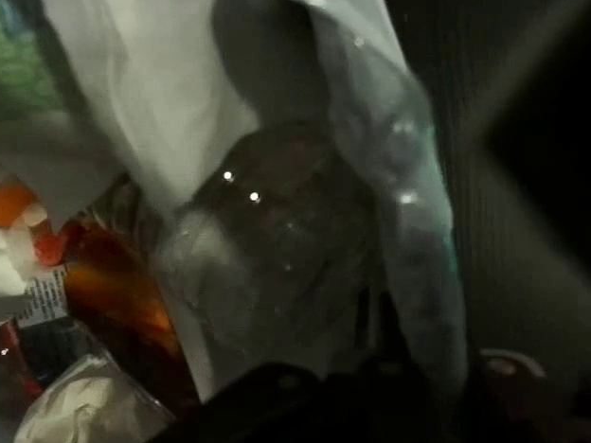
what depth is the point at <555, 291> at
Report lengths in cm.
46.6cm
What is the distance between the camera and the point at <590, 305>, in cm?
46.8cm
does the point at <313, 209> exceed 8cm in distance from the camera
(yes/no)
yes
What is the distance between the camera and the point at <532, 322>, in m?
0.476m
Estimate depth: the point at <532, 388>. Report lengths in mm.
121mm
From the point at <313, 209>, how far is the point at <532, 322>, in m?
0.367m
